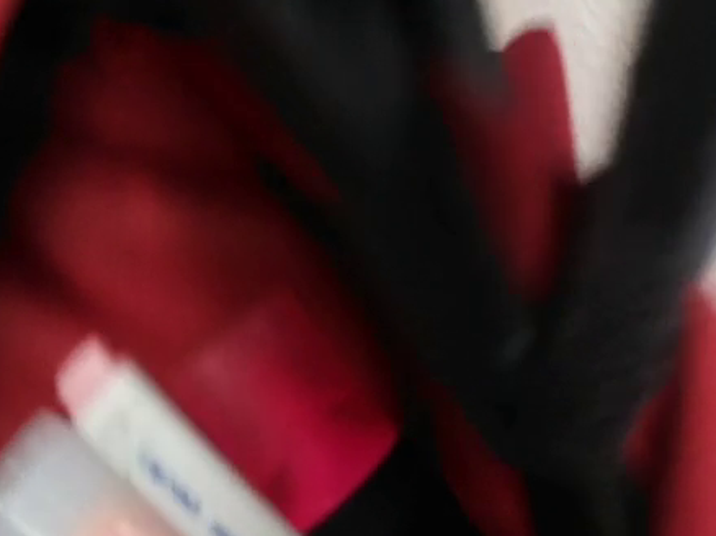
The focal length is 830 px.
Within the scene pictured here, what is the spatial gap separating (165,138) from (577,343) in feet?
0.31

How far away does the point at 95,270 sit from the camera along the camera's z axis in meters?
0.14

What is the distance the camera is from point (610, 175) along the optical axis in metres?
0.06

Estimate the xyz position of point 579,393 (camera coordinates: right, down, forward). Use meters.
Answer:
(0.022, 0.012, 0.079)

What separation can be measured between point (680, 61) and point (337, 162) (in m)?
0.04

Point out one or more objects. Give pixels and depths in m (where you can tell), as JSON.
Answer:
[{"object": "sticks", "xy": [172, 515], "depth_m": 0.124}, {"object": "bag", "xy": [190, 239]}]

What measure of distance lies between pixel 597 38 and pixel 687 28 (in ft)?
1.55

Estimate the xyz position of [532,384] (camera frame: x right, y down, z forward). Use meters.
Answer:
(0.018, 0.012, 0.082)

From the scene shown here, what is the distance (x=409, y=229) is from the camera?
8.5 cm

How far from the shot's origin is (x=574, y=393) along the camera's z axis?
0.261ft

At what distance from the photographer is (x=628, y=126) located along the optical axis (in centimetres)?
5.7

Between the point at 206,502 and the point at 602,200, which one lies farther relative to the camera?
the point at 206,502

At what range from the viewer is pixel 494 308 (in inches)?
3.38

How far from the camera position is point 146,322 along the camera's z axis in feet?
0.46

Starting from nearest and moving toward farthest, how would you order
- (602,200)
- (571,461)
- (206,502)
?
(602,200), (571,461), (206,502)

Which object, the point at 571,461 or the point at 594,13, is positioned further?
the point at 594,13

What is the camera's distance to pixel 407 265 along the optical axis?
0.280ft

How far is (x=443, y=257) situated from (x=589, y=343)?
0.02 m
